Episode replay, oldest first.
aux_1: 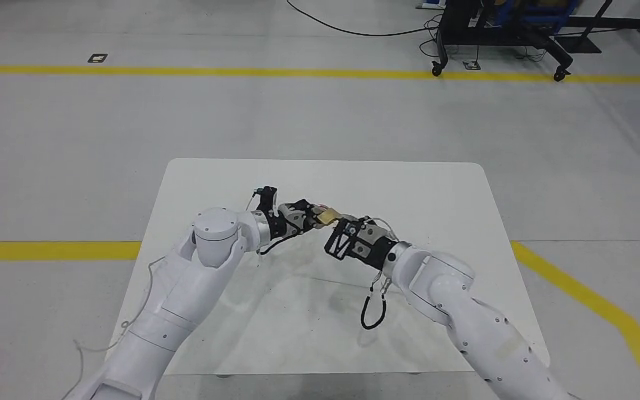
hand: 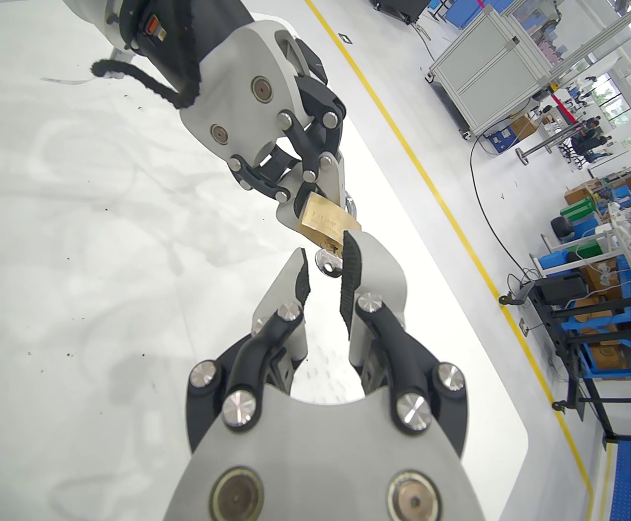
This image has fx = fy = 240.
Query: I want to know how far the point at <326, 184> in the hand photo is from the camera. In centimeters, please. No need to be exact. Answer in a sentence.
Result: The point at <326, 184> in the hand photo lies at roughly 15 centimetres from the camera.
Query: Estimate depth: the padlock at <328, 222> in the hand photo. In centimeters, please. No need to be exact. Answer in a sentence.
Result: Measured from the camera, the padlock at <328, 222> in the hand photo is 16 centimetres away.
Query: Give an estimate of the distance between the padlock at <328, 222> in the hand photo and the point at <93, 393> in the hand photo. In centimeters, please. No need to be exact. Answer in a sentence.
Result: The estimated distance from the point at <93, 393> in the hand photo to the padlock at <328, 222> in the hand photo is 25 centimetres.
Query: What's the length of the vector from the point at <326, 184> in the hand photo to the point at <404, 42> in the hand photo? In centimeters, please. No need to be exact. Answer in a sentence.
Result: Taking depth into account, the point at <326, 184> in the hand photo and the point at <404, 42> in the hand photo are 388 centimetres apart.
